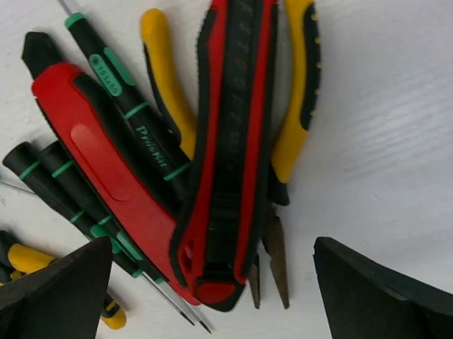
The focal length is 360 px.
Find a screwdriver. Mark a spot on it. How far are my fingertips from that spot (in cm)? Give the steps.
Where the fingertips would meet: at (210, 249), depth ~ 14.9 cm
Screwdriver: at (160, 148), depth ~ 16.9 cm
Ahead = object depth - fingertip depth = 16.9 - 14.9 = 2.0 cm
Right of the fingertips ~ -2.4 cm
Down from the fingertips ~ -4.4 cm
Total distance = sqrt(ahead**2 + right**2 + down**2) = sqrt(2.0**2 + (-2.4)**2 + (-4.4)**2) = 5.4 cm
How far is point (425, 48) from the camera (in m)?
0.145
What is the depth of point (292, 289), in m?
0.203
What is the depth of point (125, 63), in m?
0.170
